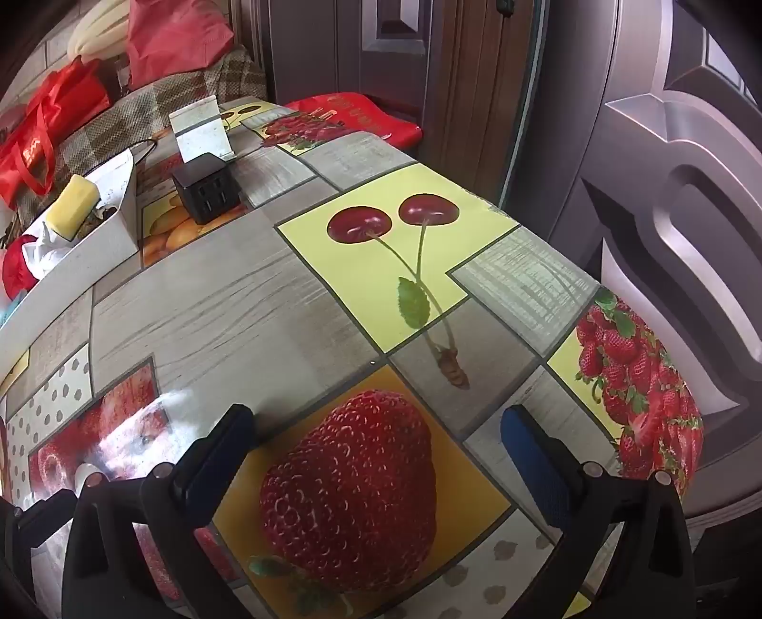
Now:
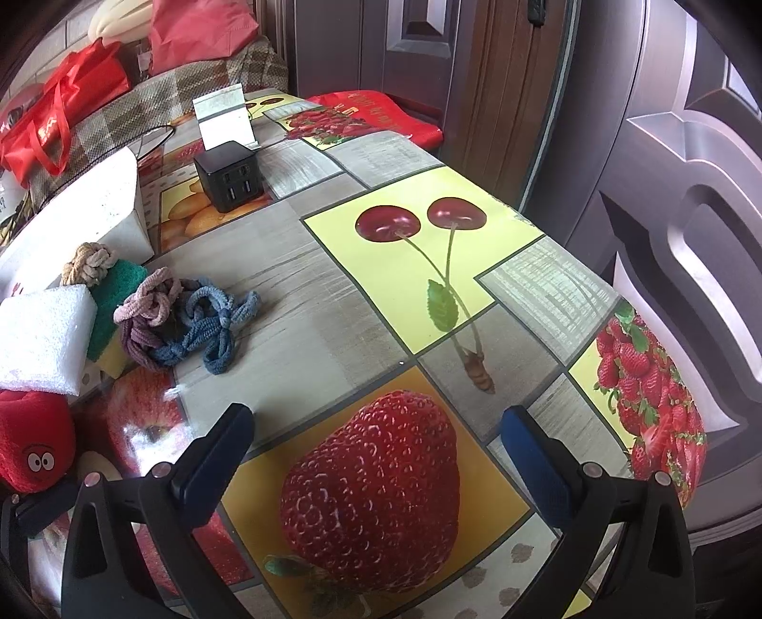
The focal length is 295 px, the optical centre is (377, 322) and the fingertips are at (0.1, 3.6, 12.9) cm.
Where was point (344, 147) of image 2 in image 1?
[317, 151]
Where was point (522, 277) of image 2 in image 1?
[496, 269]
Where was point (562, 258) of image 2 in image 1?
[538, 248]
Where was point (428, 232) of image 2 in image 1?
[399, 230]
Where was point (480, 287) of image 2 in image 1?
[452, 282]
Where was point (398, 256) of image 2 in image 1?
[369, 256]
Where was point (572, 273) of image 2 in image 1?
[549, 263]
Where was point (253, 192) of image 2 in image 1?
[229, 202]
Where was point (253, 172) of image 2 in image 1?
[227, 183]
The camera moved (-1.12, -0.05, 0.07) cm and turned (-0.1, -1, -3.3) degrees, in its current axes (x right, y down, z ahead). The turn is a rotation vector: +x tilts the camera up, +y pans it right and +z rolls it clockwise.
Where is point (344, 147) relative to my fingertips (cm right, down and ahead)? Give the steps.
In image 1: (317, 151)
Lens distortion: too large to triangulate
Depth ~ 23.0 cm
Right of the camera ~ -3.0 cm
Down from the camera ~ -15.8 cm
From the fingertips = (right, down, depth) - fingertips = (-3.0, -15.8, 23.0) - (0.1, 3.6, 12.9) = (-3.1, -19.4, 10.1) cm
Between the fingers? no
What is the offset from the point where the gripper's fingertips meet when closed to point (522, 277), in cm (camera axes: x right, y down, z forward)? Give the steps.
In image 1: (496, 269)
Lens distortion: too large to triangulate
Depth ~ 14.7 cm
Right of the camera ~ 8.0 cm
Down from the camera ~ -2.5 cm
From the fingertips = (right, down, depth) - fingertips = (8.0, -2.5, 14.7) - (0.1, 3.6, 12.9) = (7.9, -6.1, 1.8) cm
Between the fingers? no
